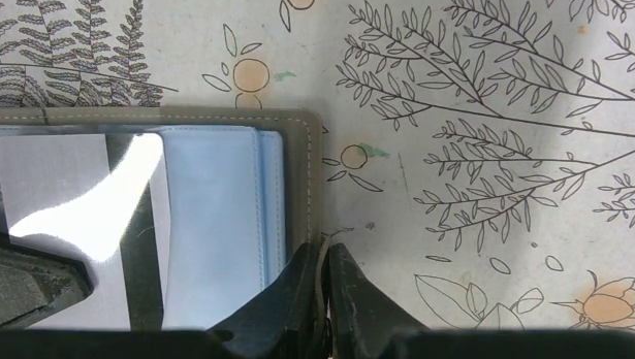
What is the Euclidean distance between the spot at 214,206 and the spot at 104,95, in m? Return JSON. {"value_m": 0.059}
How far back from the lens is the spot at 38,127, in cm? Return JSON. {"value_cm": 16.1}
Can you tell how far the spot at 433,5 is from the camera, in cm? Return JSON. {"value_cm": 12.8}
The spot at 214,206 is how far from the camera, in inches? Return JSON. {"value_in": 6.0}
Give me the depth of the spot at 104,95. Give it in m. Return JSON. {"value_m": 0.165}
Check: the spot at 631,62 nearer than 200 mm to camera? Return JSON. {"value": true}
